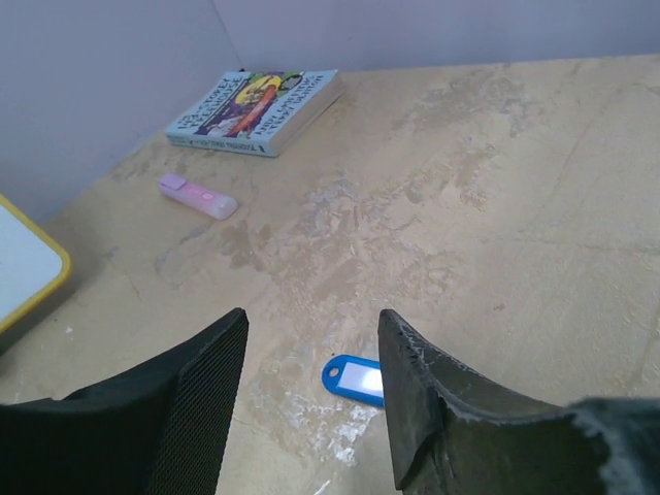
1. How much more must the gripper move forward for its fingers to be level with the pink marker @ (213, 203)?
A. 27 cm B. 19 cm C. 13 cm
B
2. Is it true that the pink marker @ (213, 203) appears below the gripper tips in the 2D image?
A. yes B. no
B
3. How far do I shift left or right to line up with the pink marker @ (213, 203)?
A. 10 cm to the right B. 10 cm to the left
B
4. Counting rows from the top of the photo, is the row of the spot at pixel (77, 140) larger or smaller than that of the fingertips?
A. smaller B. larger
A
